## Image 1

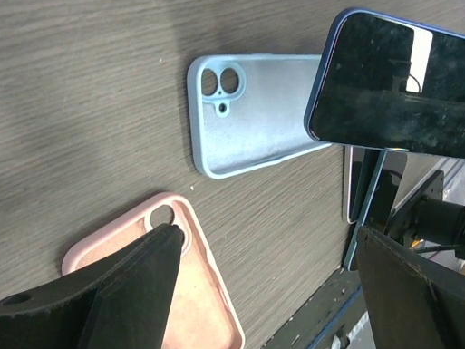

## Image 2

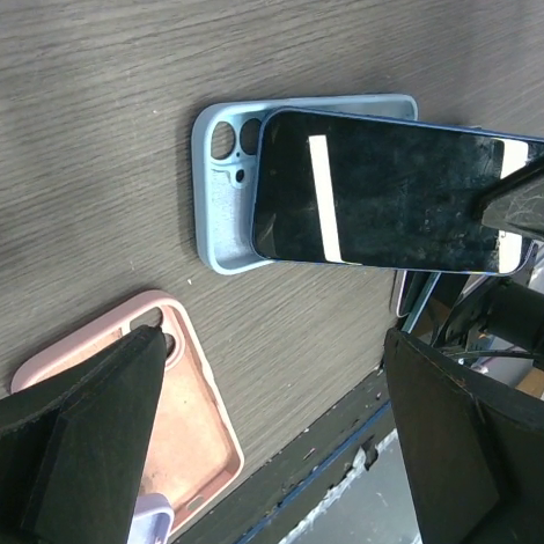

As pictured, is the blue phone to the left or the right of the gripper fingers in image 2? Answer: Right
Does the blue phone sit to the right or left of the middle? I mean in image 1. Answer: Right
